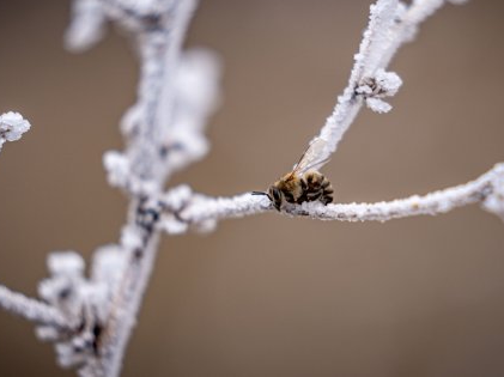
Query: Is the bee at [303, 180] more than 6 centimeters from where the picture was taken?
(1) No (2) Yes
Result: (2)
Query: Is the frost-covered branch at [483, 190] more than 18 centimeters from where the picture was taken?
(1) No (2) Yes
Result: (1)
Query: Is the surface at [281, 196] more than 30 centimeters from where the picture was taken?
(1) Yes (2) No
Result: (2)
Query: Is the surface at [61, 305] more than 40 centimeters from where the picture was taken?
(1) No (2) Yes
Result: (1)
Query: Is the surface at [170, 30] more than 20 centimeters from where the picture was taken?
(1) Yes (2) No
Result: (2)
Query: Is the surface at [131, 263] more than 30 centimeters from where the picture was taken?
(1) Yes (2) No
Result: (2)
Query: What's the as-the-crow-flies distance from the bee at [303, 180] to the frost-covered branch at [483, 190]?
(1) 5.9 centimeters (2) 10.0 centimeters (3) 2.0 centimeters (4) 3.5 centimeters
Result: (4)
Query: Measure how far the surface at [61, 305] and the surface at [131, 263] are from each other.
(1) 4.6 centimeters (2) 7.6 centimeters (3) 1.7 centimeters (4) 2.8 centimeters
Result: (3)
